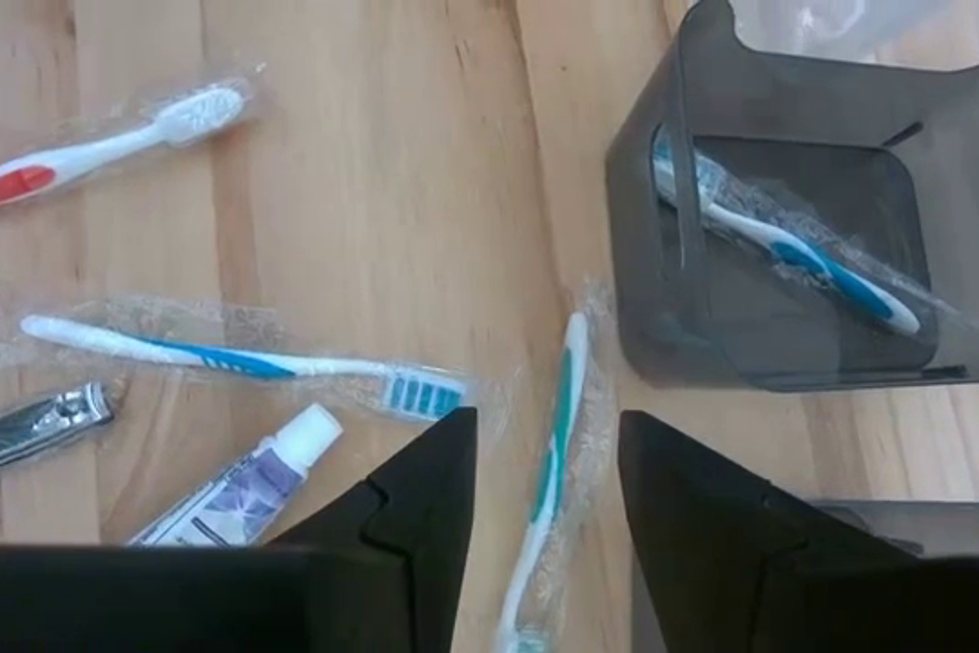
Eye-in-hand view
The nail clipper vs the small tube, closer to tool tip? Looks like the small tube.
